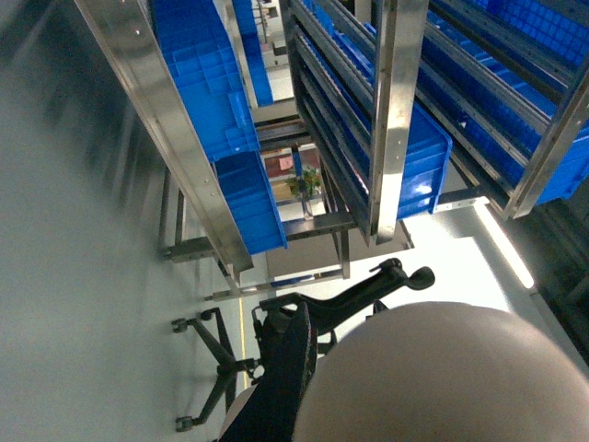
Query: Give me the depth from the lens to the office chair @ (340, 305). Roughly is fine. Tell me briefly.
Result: Somewhere near 164 cm.
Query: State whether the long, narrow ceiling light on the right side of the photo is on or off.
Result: The light is on.
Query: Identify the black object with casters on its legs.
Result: An office chair
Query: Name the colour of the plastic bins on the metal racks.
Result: Blue
